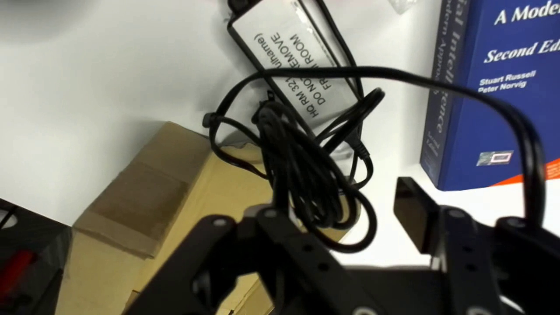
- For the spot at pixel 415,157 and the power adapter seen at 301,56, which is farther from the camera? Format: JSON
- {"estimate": "spot at pixel 415,157"}
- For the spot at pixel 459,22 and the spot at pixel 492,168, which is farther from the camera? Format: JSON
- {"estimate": "spot at pixel 492,168"}
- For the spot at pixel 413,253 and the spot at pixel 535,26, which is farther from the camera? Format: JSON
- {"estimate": "spot at pixel 413,253"}
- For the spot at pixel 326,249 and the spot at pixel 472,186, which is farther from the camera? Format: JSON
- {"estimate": "spot at pixel 472,186"}
